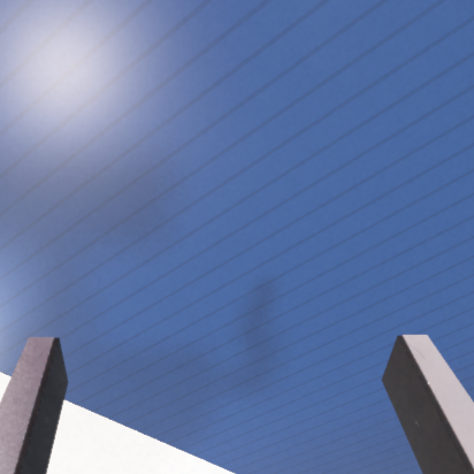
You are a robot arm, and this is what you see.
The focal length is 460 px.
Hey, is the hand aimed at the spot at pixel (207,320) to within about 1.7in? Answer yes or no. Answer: no
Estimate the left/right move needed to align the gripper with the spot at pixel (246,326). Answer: 0.7in right
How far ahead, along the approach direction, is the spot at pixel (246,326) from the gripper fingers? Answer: 2.9in
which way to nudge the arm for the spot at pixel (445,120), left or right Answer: right
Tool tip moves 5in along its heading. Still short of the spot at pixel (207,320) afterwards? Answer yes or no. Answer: no
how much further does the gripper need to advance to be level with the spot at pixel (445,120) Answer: 2.7in
